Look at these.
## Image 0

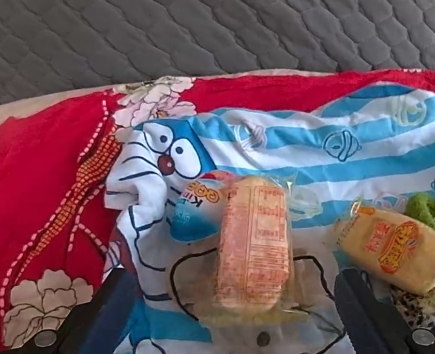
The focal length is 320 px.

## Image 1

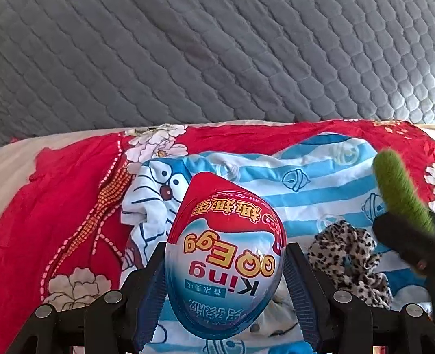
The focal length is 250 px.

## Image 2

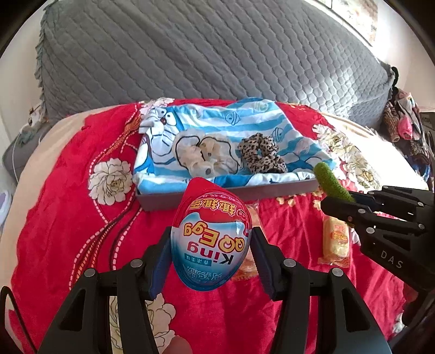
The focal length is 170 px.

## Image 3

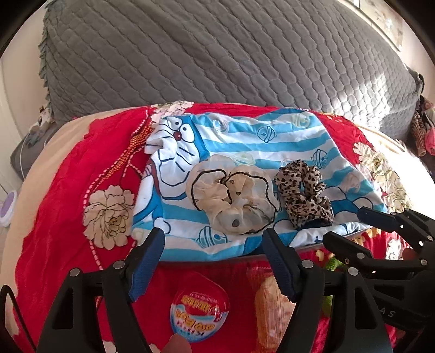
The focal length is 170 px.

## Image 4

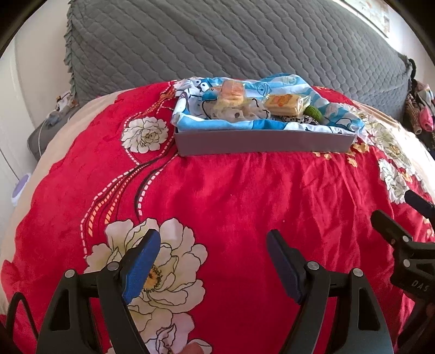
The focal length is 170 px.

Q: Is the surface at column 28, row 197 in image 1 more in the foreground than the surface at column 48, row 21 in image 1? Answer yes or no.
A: yes
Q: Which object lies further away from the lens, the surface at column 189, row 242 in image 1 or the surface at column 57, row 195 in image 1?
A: surface at column 57, row 195 in image 1
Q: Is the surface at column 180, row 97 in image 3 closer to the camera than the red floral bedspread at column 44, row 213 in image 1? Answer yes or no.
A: no
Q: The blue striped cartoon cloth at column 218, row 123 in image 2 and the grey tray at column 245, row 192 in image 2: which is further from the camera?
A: blue striped cartoon cloth
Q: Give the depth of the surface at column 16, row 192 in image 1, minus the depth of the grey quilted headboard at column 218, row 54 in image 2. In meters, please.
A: -0.132
